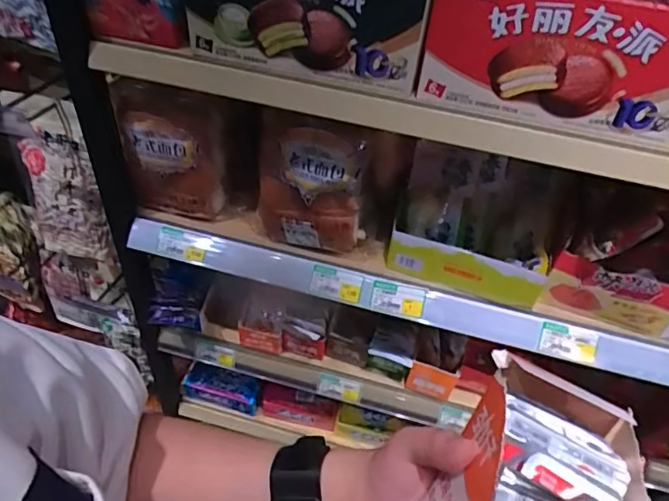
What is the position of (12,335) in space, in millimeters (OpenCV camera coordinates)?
(-161, 42, 266)

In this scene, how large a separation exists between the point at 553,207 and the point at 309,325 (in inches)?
15.23

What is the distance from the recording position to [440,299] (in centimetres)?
69.0

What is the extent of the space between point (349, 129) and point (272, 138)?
4.83 inches

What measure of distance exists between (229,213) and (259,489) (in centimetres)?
47.0

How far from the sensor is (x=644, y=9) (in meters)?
0.428

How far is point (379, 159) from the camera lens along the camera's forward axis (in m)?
0.744

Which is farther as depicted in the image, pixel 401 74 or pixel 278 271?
pixel 278 271

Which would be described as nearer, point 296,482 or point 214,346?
point 296,482

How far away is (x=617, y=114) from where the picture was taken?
0.486 metres

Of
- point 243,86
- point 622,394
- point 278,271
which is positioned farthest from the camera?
point 622,394

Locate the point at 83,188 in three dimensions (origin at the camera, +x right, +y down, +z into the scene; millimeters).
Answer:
(-403, -100, 856)

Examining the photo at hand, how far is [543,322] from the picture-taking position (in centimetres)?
67.5

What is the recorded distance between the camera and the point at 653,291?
1.991ft

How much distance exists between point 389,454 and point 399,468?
0.033 feet

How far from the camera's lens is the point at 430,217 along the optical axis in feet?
2.350

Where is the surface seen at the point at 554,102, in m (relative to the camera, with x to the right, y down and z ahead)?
(0.203, -0.137, 0.493)

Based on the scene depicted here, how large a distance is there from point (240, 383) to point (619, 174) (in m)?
0.849

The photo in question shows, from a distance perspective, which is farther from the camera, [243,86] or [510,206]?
[510,206]

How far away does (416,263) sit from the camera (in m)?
0.694

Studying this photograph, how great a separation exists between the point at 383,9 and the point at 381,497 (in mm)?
394

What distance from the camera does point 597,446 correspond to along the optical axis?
27.2 cm

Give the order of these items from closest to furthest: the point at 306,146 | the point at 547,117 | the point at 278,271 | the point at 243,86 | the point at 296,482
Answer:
the point at 296,482
the point at 547,117
the point at 243,86
the point at 306,146
the point at 278,271
